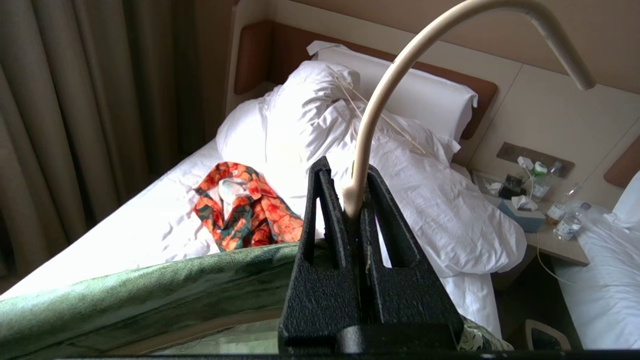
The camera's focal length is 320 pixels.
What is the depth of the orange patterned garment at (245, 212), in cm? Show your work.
True size ≈ 22.8 cm
Edge pixels: (214, 240), (272, 189)
Size in the image = √((272 − 214)² + (240 − 189)²) = 77 px
Distance from the camera = focal length × true size ÷ size in the image = 320 × 22.8 ÷ 77 = 94.8 cm
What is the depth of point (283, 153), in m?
1.016
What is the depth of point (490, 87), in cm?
146.3
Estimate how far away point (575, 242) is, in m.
1.425
